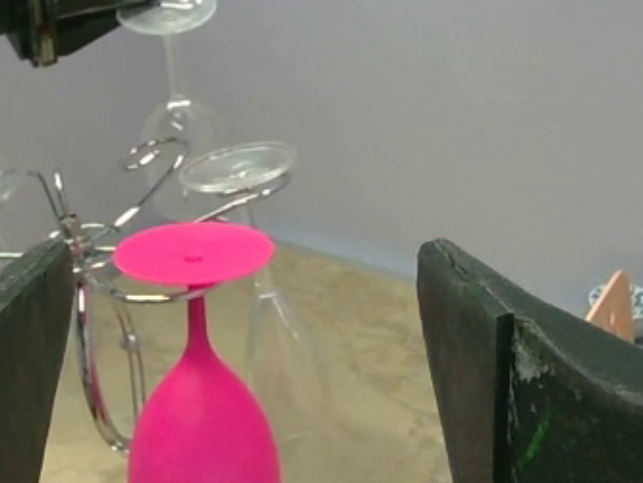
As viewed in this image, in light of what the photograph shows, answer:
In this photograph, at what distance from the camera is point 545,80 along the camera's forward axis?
29.30 inches

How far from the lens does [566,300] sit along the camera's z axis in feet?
2.79

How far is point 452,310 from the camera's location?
12.8cm

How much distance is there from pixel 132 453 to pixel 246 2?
2.200 feet

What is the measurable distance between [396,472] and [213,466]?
350 millimetres

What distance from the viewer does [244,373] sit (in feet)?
2.66

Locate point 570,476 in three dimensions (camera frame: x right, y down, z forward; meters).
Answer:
(0.026, 0.024, 0.084)

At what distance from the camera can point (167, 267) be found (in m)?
0.34

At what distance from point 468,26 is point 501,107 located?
8.9 cm

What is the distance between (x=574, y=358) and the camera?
92mm

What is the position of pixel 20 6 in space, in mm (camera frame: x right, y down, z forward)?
(-196, -153, 468)

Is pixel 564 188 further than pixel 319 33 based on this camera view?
No

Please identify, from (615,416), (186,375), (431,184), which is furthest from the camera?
(431,184)

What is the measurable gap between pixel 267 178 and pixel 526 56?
43.0cm

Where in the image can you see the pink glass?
(201, 476)

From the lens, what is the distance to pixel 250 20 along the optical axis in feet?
3.04

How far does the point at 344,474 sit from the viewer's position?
2.240 feet

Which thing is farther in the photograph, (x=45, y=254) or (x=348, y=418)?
(x=348, y=418)
